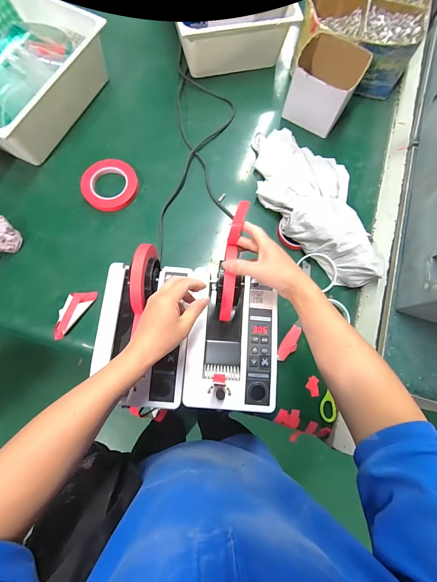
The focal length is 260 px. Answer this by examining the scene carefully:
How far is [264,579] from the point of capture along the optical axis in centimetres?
18.0

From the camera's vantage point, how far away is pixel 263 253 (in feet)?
1.178

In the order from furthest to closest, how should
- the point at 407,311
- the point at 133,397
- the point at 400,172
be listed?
the point at 400,172 → the point at 407,311 → the point at 133,397

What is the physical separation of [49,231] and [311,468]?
940mm

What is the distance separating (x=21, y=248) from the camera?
0.562 m

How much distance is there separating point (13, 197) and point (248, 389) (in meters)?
0.658

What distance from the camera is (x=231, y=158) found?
626 millimetres

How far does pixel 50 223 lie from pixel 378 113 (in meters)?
0.844

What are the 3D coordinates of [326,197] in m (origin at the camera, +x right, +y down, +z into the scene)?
(0.234, -0.204, 0.574)

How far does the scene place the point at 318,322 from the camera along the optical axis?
31.8 centimetres

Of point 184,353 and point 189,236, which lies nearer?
point 184,353

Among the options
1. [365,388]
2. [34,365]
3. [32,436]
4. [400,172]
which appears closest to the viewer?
[32,436]

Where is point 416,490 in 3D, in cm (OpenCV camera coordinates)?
(16.1, 16.2, 21.4)

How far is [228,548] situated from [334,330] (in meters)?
0.225

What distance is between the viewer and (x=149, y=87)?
0.696 meters

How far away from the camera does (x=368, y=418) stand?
27.6 cm

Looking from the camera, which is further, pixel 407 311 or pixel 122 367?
pixel 407 311

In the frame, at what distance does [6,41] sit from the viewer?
652 millimetres

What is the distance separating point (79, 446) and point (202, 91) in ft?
2.625

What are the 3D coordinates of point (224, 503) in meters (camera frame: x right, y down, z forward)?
(0.006, 0.213, 0.264)

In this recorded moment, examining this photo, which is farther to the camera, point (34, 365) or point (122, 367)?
point (34, 365)

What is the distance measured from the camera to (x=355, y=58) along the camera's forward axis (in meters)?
0.586

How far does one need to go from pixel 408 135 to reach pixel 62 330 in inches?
36.16
